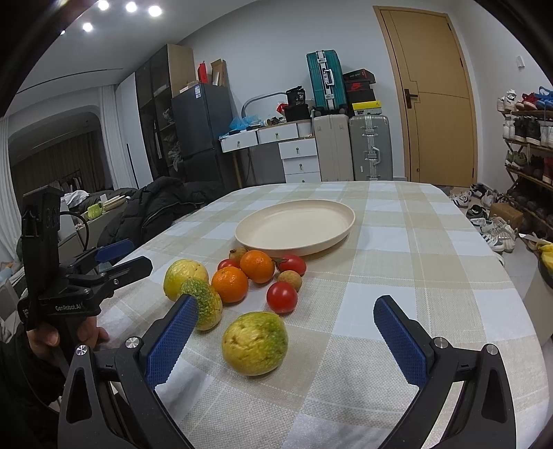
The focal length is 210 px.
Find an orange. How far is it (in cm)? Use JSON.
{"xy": [229, 281], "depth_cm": 20.8}
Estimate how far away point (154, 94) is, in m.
2.260
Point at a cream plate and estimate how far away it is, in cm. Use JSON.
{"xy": [302, 226], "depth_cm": 36.4}
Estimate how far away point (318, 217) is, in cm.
39.0
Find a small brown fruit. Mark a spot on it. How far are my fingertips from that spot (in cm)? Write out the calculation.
Where the fingertips would meet: at (288, 297), depth ~ 12.9 cm
Small brown fruit: at (289, 276), depth ~ 21.6 cm
Forward = object depth - fingertip depth = 21.6 - 12.9 = 8.7 cm
Right of the fingertips ~ 0.2 cm
Down from the fingertips ~ 0.2 cm
Distance = sqrt(forward**2 + right**2 + down**2) = sqrt(8.7**2 + 0.2**2 + 0.2**2) = 8.7 cm
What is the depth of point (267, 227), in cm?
38.8
